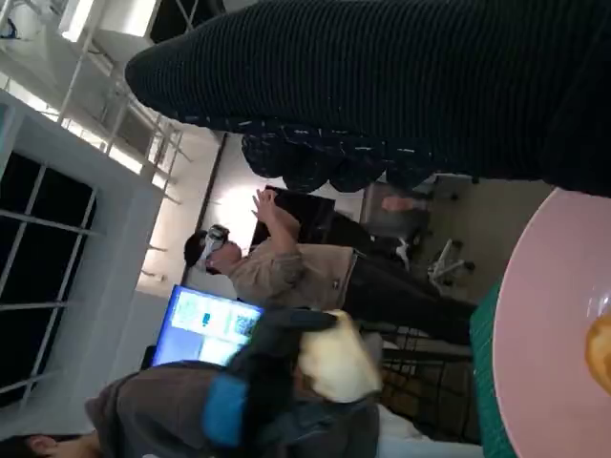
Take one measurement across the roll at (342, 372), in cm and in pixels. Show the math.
Physical span ≈ 5.2 cm
Endpoints: (319, 332), (357, 399)
Span in pixels = √((357 − 319)² + (399 − 332)²) = 77 px
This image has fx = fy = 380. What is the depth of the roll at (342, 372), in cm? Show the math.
Distance = focal length × physical span ÷ span in pixels = 380 × 5.2 ÷ 77 = 25.7 cm
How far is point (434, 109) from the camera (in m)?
0.068
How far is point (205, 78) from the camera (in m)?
0.080
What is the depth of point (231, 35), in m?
0.078
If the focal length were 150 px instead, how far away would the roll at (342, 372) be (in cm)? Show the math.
Distance = focal length × physical span ÷ span in pixels = 150 × 5.2 ÷ 77 = 10.1 cm
